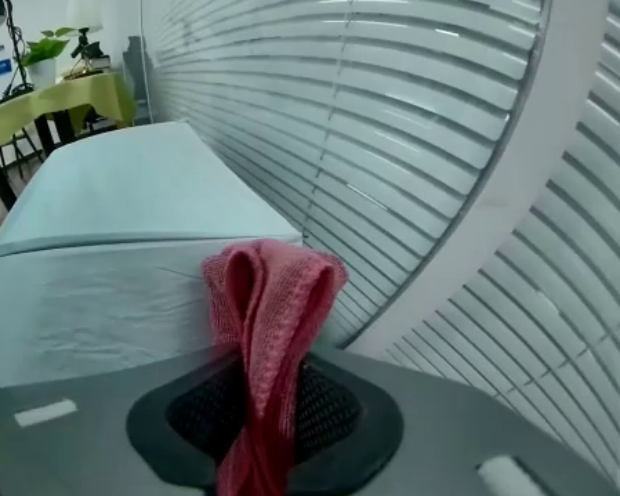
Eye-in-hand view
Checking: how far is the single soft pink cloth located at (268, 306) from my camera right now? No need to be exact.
3 inches
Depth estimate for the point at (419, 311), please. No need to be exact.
9 inches
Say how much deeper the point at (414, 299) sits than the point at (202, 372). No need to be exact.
6 inches
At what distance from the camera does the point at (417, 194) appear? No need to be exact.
7 inches
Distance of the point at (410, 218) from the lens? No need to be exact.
8 inches
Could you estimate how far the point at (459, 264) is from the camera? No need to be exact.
7 inches
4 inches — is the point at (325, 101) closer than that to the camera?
no
